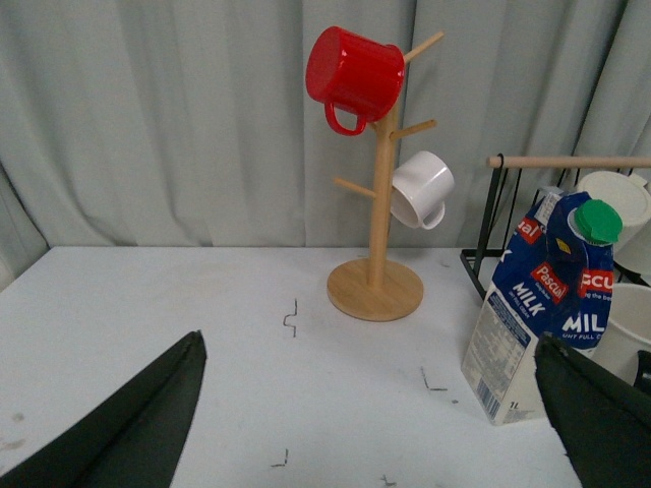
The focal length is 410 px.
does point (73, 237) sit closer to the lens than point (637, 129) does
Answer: nope
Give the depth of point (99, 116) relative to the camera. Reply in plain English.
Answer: About 49.1 cm.
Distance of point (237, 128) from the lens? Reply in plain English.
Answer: 50.6 cm.
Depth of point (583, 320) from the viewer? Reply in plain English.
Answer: It's about 28.6 cm away.
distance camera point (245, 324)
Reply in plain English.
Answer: Approximately 48.7 cm.
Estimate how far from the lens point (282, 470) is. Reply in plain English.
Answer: I'd say 33.3 cm.
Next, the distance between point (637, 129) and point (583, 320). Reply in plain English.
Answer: Close to 37.0 cm.
